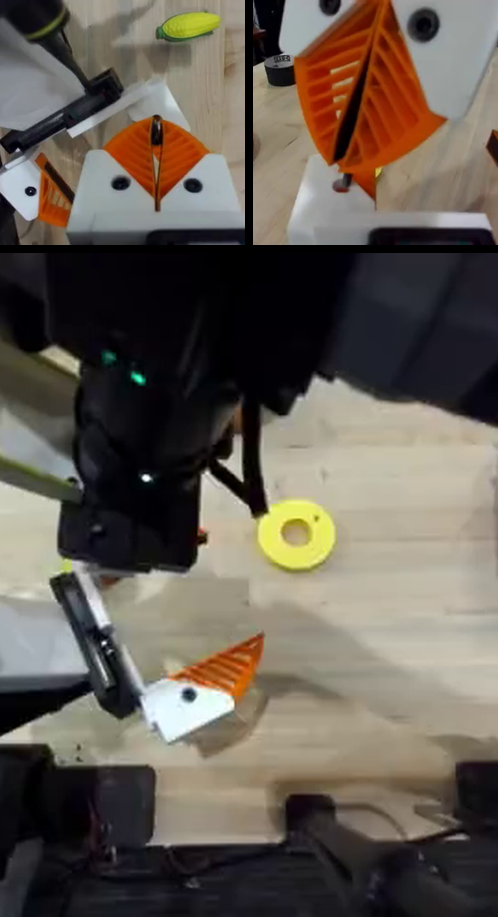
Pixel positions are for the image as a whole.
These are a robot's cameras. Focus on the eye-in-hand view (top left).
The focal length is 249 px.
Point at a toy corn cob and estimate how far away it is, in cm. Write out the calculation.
Position in the image: (190, 25)
Endpoints: (155, 32), (219, 20)
Apparent size = sqrt((219 - 155)**2 + (32 - 20)**2) = 65 px
Physical size ~ 9.3 cm
Distance from the camera = focal length * physical size / apparent size = 249 * 9.3 / 65 = 35.6 cm
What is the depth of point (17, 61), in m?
0.12
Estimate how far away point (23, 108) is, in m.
0.16
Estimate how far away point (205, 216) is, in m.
0.11
